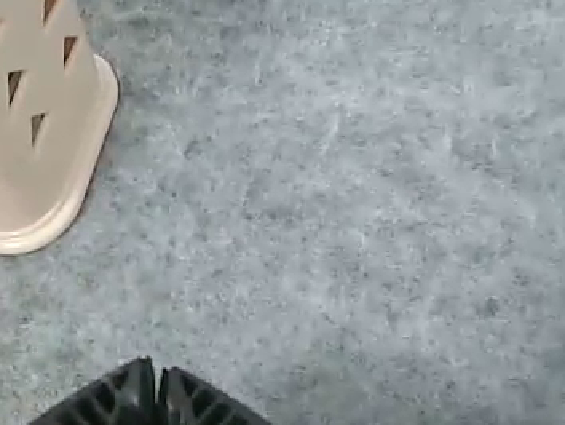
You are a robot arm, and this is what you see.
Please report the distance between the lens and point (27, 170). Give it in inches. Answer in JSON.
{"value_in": 7.1}
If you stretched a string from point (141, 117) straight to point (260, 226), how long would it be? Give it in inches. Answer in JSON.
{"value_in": 2.1}
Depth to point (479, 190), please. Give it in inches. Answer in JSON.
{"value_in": 7.9}
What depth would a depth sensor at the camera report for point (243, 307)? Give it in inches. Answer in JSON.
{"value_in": 7.4}
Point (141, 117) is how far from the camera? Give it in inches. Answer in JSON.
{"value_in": 8.6}
